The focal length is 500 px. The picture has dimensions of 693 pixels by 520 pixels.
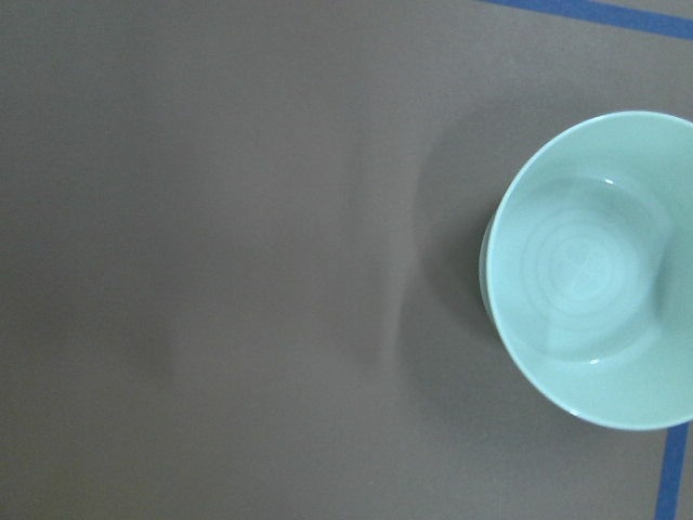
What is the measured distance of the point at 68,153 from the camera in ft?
0.749

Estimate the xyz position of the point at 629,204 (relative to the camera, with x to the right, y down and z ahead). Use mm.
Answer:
(133, -28, 237)

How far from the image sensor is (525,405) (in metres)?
0.238

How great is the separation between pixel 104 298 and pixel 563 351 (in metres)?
0.214

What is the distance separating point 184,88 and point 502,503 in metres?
0.243

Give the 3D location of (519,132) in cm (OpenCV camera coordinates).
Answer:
(8.2, -6.2, 23.9)

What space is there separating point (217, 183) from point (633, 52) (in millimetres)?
208

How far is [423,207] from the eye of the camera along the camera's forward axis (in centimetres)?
23.4

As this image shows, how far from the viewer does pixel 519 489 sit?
0.777 feet

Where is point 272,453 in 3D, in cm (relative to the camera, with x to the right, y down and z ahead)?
(-3.4, 8.7, 23.0)

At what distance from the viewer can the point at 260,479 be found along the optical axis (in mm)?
231

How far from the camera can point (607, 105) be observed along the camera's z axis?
0.791 feet

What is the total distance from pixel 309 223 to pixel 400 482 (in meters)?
0.127

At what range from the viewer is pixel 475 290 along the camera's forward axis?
0.779 feet

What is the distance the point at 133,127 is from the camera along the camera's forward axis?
230 millimetres

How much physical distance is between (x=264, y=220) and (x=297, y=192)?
0.065 ft

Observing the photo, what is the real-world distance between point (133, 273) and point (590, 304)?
0.702 ft

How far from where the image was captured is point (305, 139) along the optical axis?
0.232 metres
